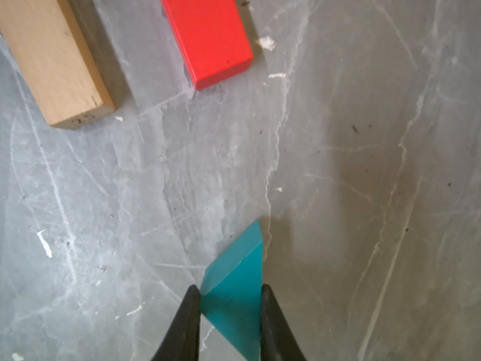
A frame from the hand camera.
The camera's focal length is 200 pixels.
To line the tool tip up with the teal triangle, do you move up or down in the image?
up

What is the depth value of the teal triangle in inches?
3.3

